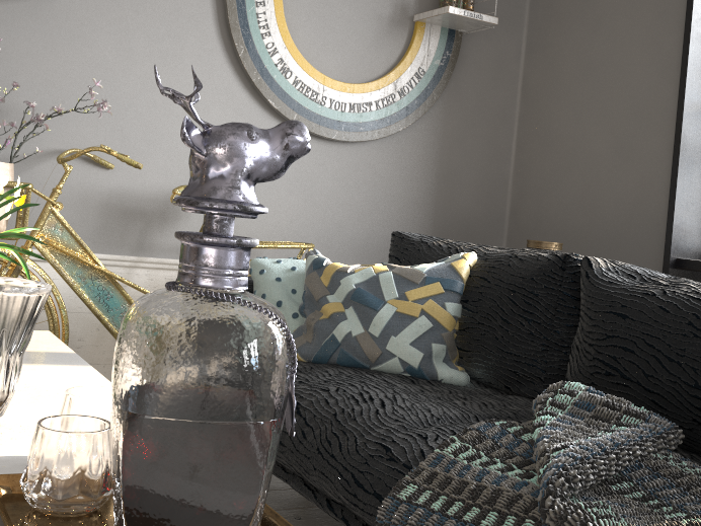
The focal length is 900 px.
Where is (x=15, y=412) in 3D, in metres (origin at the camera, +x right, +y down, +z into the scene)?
(-0.45, 0.20, 1.22)

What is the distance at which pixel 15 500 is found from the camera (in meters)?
0.88

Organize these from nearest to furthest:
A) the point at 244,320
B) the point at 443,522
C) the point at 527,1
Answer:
1. the point at 244,320
2. the point at 443,522
3. the point at 527,1

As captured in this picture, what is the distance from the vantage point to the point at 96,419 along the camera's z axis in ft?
2.95

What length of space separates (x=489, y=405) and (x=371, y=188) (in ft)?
5.82

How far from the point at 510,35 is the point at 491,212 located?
814 millimetres

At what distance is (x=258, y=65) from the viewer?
3.43 meters

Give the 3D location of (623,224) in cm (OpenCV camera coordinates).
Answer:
(107, -15, 351)

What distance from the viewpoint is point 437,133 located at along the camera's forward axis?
3903 millimetres

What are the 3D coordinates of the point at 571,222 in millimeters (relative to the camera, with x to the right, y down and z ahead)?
(927, -171, 3763)

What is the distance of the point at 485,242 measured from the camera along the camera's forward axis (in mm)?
4086

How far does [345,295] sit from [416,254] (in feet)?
1.28

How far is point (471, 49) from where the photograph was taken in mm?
3952

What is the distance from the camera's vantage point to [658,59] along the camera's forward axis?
11.1 ft

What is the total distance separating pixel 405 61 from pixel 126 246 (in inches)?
55.2

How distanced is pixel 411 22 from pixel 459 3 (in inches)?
8.7

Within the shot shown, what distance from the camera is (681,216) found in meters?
3.28

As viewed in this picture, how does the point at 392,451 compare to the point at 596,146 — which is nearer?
the point at 392,451

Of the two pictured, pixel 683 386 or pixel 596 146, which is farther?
pixel 596 146

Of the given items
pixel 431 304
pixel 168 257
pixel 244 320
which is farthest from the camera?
pixel 168 257

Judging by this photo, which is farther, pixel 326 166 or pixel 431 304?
pixel 326 166

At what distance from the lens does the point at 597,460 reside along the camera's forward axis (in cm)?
146

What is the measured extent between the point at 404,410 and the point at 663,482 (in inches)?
26.6
